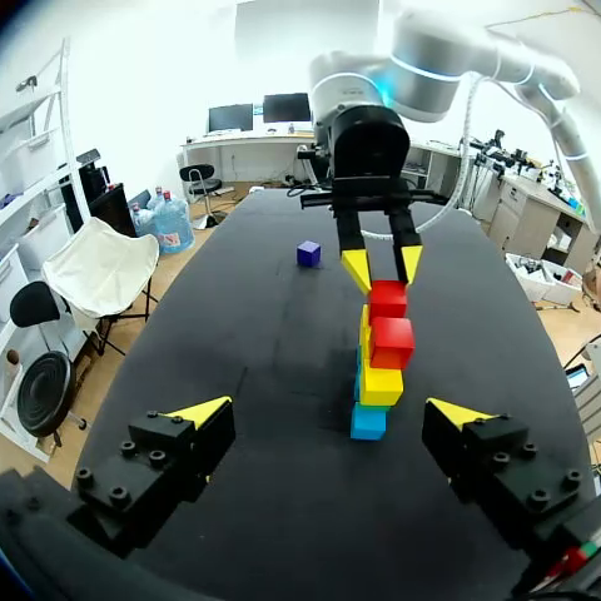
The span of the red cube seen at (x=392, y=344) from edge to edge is 3.4cm.
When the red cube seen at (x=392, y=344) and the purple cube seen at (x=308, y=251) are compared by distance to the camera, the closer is the red cube.
